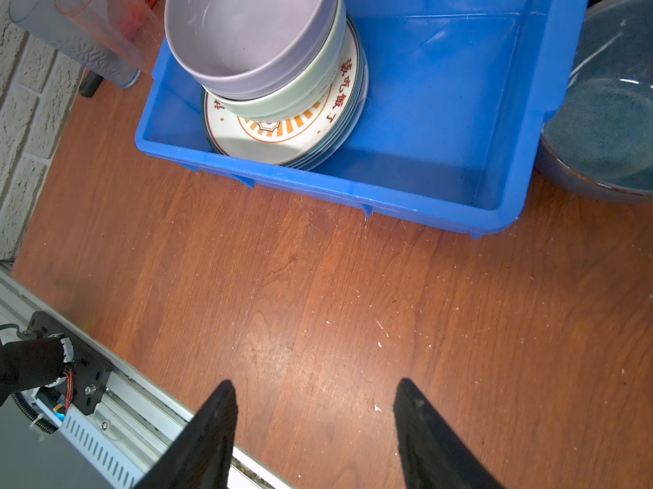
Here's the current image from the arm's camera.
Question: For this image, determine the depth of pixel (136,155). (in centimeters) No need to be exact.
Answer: roughly 44 centimeters

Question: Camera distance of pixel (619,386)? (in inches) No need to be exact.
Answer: roughly 9 inches

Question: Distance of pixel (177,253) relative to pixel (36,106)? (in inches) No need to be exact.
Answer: roughly 19 inches

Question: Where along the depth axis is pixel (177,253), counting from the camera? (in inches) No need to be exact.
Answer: roughly 15 inches

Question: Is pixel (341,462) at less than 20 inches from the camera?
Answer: yep

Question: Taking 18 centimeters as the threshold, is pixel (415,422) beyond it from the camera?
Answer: nope

